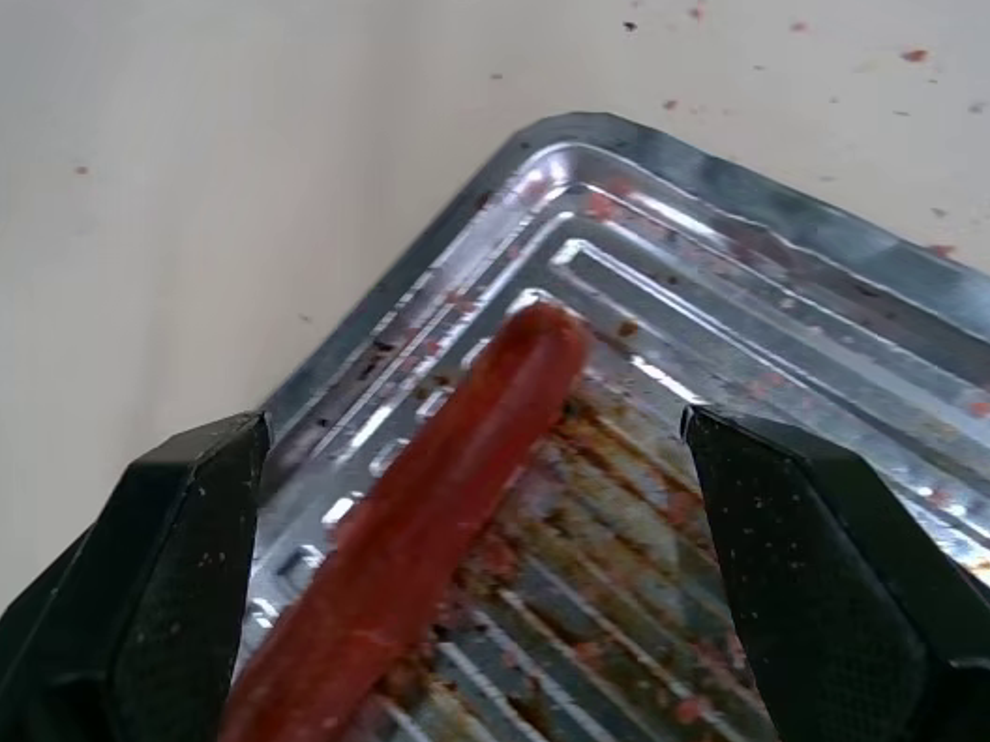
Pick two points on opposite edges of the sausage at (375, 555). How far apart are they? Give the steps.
True size ≈ 2.3 cm
Edge pixels: (338, 530), (442, 600)
Apparent size = √((442 − 338)² + (600 − 530)²) = 125 px
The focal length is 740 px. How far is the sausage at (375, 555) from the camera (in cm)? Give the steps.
Depth = focal length × true size ÷ apparent size = 740 × 2.3 ÷ 125 = 13.6 cm
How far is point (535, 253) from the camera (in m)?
0.157
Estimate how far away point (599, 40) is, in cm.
18.3
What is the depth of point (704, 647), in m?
0.118
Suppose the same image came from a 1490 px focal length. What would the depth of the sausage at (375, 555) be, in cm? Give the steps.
Depth = focal length × true size ÷ apparent size = 1490 × 2.3 ÷ 125 = 27.4 cm
